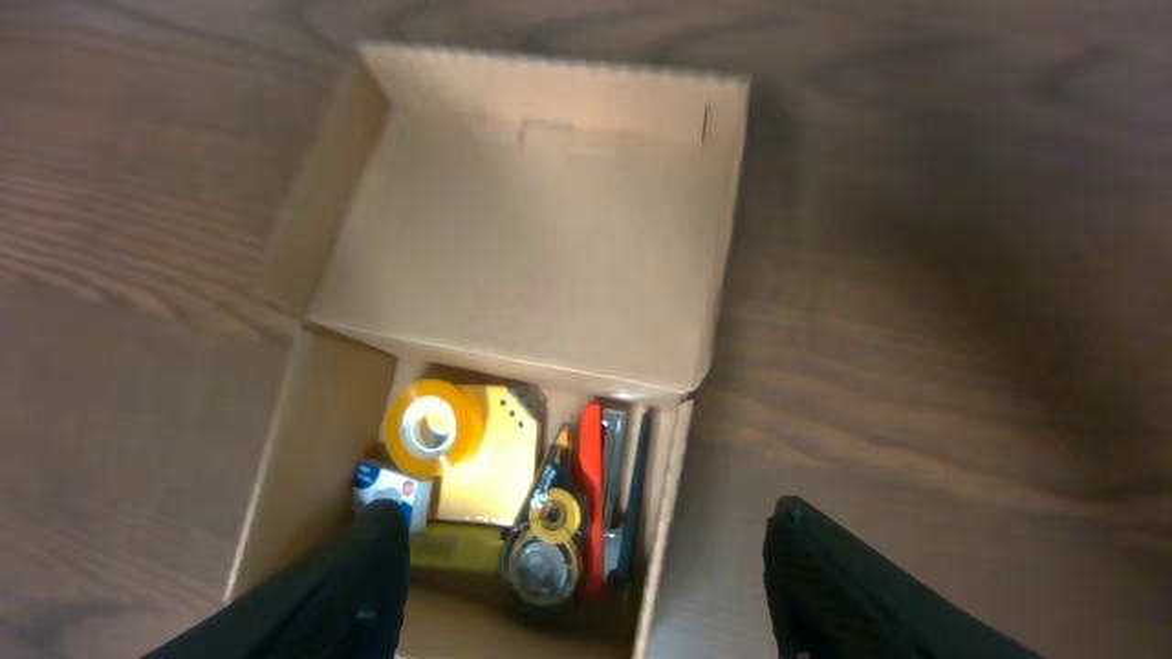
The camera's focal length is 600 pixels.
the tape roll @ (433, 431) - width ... 5.6 centimeters.
